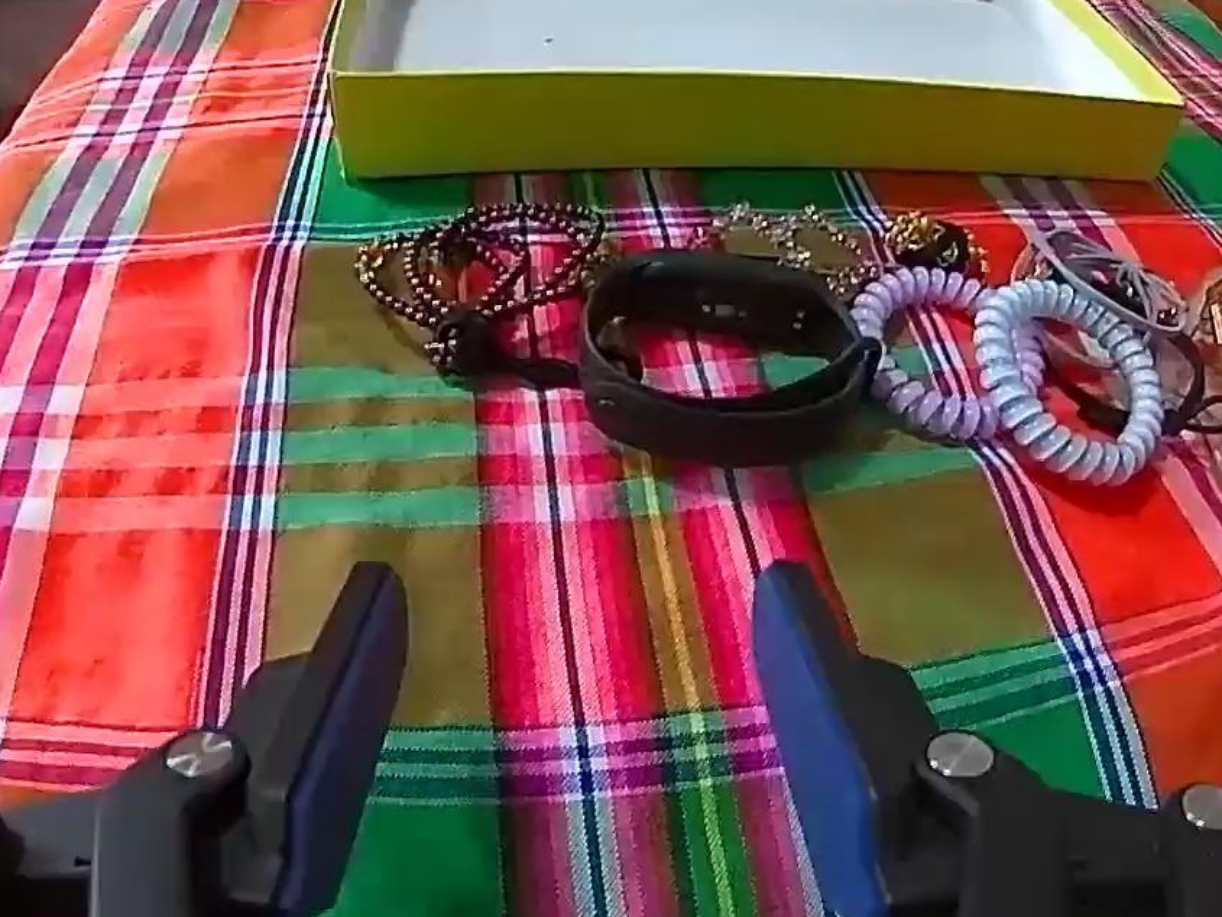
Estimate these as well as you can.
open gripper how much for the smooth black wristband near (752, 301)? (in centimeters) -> 6.3 centimetres.
